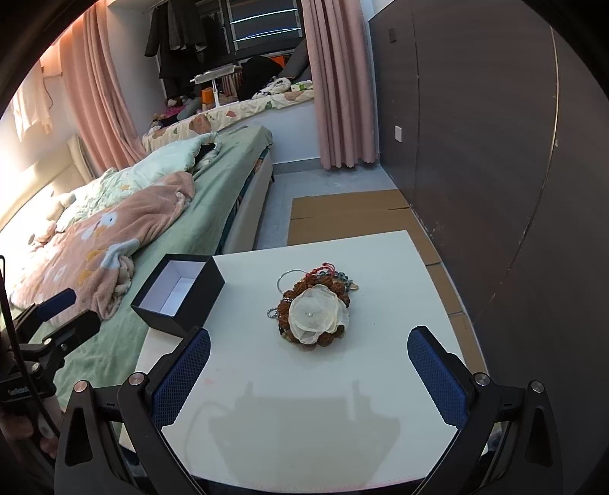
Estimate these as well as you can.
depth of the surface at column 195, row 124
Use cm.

145.3 cm

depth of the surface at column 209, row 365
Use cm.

26.3 cm

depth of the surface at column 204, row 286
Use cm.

31.2 cm

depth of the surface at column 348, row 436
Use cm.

18.5 cm

